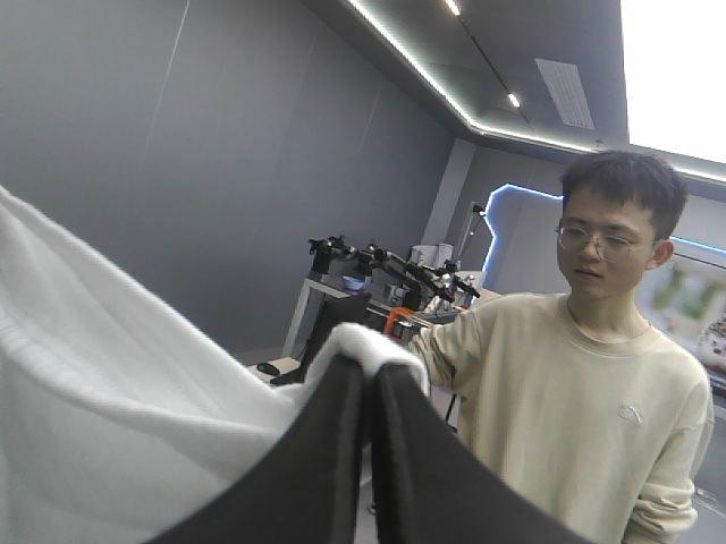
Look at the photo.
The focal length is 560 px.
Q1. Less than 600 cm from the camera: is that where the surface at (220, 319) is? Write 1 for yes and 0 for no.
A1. 1

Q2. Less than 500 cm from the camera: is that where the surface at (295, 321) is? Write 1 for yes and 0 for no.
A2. 1

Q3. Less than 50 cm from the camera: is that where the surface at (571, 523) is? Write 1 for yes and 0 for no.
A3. 0

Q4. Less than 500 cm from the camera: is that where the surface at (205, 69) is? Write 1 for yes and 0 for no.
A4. 1

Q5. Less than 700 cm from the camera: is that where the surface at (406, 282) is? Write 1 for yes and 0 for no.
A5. 1

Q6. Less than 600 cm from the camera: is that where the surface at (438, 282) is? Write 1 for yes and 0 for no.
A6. 1

